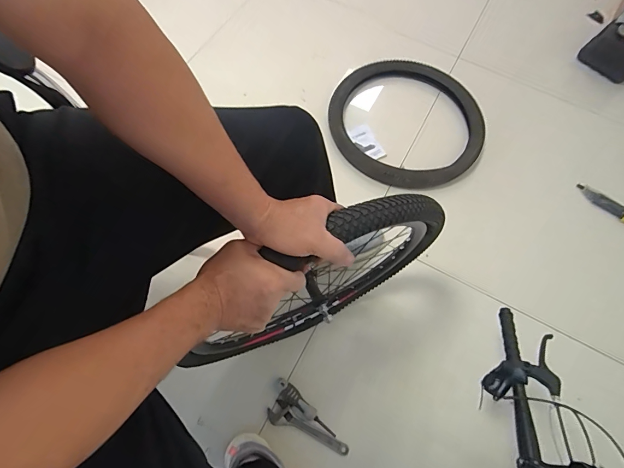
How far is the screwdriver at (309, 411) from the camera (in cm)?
79.4
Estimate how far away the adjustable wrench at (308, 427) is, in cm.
79.0
